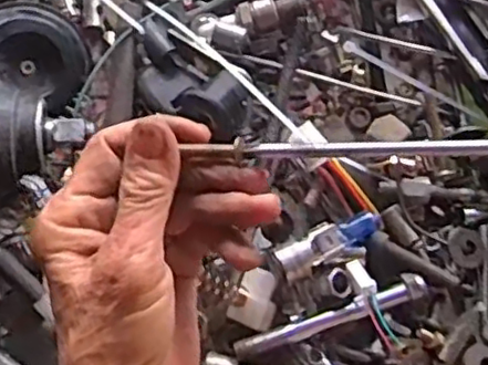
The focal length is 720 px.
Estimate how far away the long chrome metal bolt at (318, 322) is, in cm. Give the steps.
Opposite edges: (233, 351), (425, 281)
Actual size: about 10.1 cm
Size in pixels = sqrt((425 - 233)^2 + (351 - 281)^2) = 204 px
Distance from the camera = focal length * actual size / size in pixels = 720 * 10.1 / 204 = 35.6 cm
